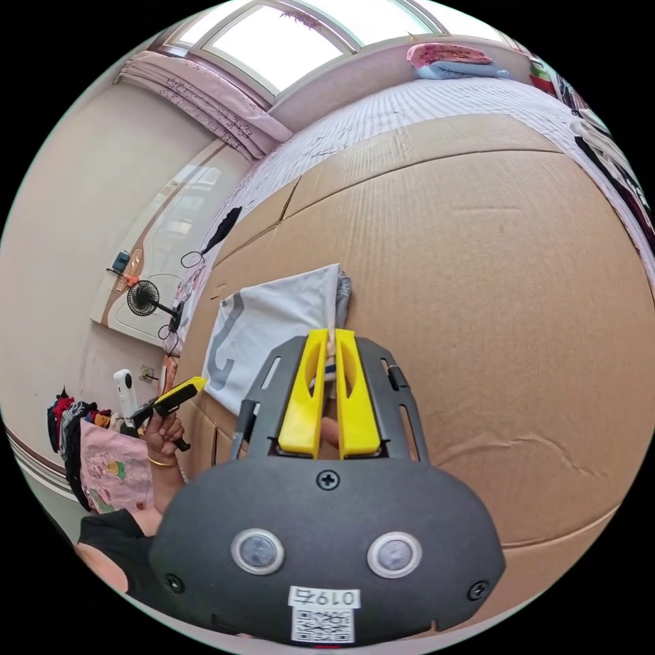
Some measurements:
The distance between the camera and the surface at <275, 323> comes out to 28.0 centimetres.
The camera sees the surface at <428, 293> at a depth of 18.7 centimetres.
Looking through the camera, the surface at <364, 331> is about 22.1 centimetres away.
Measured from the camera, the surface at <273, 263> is 42.0 centimetres away.
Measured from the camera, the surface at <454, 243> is 18.3 centimetres away.
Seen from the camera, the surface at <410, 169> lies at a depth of 26.1 centimetres.
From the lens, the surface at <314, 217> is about 38.4 centimetres away.
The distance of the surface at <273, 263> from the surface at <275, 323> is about 20.9 centimetres.
